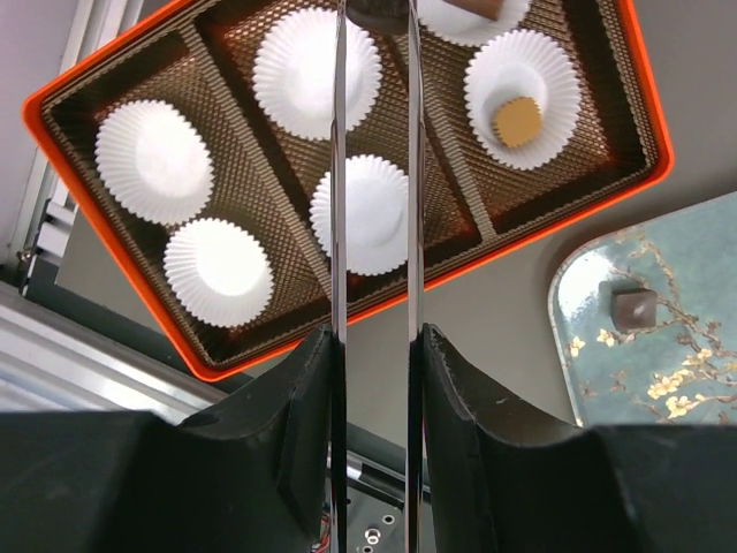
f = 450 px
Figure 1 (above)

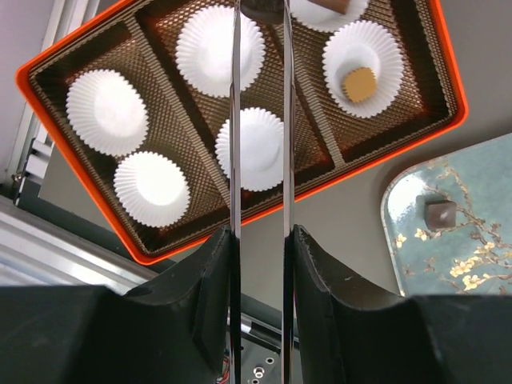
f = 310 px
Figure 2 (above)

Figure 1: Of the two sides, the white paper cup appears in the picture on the right.
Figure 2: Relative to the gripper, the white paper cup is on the right.
